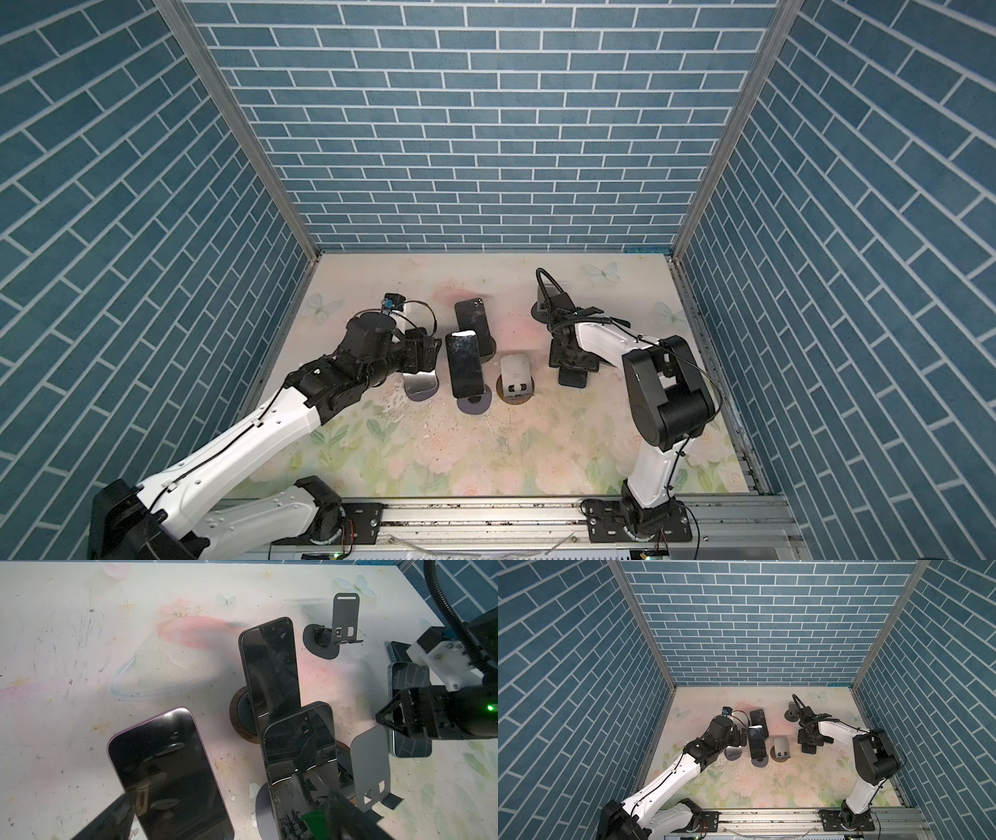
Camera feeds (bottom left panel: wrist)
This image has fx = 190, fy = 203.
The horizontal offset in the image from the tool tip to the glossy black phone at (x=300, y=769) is 0.065 m right.
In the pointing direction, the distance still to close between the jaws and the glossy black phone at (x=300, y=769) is 0.062 m.
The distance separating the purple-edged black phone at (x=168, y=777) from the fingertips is 0.093 m.
